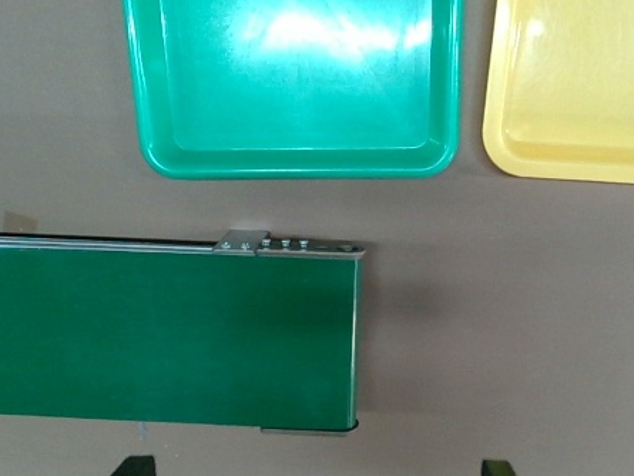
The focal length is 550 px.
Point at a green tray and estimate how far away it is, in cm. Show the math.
Pixel: (294, 50)
Edge pixels: (130, 53), (458, 53)
Apparent size = 458 − 130 = 328 px
Actual size ≈ 24.8 cm
Distance = focal length × actual size / apparent size = 550 × 24.8 / 328 = 41.6 cm
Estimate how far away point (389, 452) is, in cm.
54.5
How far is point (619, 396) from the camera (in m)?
0.519
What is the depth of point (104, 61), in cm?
44.1
